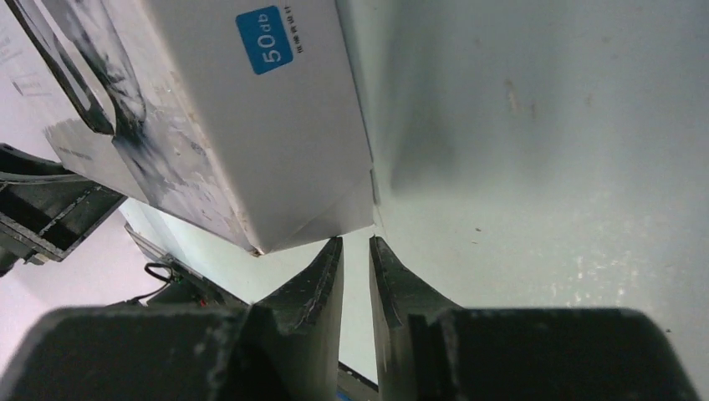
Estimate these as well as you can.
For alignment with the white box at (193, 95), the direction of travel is left.
